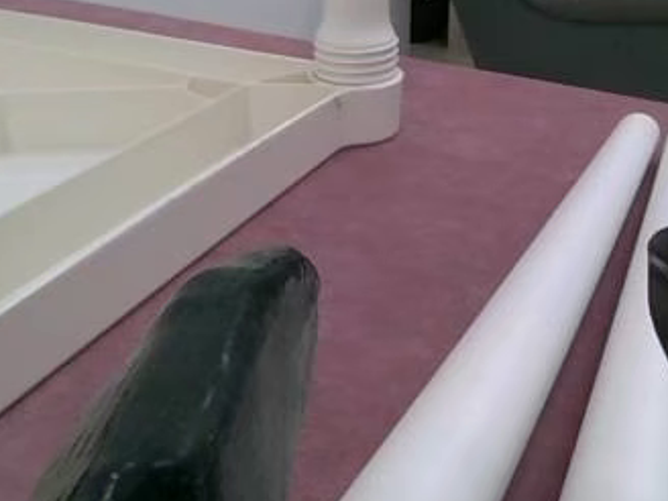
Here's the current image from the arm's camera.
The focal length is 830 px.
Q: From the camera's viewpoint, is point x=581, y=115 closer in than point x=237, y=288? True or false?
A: False
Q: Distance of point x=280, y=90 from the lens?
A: 19.1 inches
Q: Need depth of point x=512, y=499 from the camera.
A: 9.4 inches
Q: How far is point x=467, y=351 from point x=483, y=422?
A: 1.4 inches
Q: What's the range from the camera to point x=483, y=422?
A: 8.8 inches
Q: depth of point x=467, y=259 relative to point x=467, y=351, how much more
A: 4.7 inches
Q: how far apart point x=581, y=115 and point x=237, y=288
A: 19.6 inches
